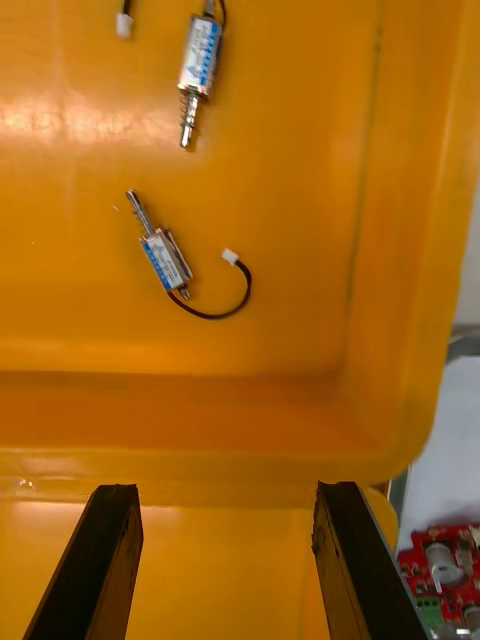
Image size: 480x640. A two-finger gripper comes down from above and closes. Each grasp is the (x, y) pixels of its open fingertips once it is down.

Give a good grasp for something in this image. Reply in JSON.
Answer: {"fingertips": [[126, 253], [188, 220]]}

